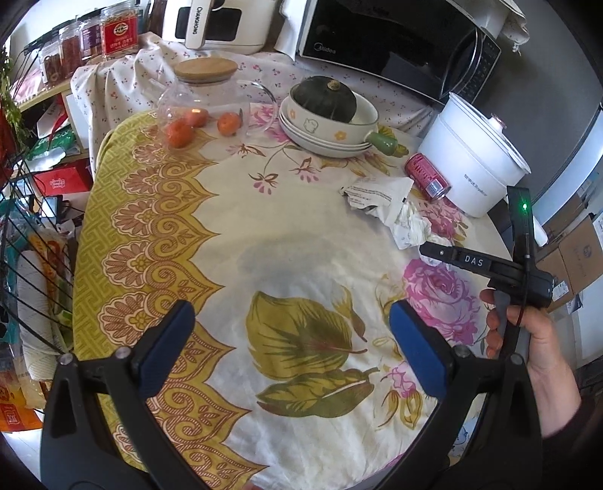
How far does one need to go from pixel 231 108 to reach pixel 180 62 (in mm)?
172

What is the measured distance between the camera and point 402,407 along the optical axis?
176 millimetres

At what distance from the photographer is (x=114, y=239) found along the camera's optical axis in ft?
0.666

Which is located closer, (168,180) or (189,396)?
(189,396)

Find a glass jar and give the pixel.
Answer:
[203,98]

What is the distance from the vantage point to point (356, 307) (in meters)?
0.231

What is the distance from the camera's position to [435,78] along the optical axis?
0.329 metres

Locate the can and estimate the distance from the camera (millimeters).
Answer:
(426, 175), 339 millimeters

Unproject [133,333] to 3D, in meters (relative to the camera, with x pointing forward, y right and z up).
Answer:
(0.164, -0.144, -0.085)

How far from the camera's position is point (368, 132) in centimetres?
30.8

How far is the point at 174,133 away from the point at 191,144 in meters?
0.034

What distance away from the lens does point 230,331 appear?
190 millimetres

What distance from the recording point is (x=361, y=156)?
37.7cm

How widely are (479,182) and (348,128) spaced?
26.0cm

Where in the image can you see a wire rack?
(33,245)

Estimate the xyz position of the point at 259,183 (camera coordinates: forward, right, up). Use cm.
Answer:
(29.0, -4.0, 7.3)

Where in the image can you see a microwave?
[395,42]

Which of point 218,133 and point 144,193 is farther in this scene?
point 218,133

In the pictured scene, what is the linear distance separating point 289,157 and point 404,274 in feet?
0.756

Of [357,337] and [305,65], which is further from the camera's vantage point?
[305,65]

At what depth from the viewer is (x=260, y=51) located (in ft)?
1.237
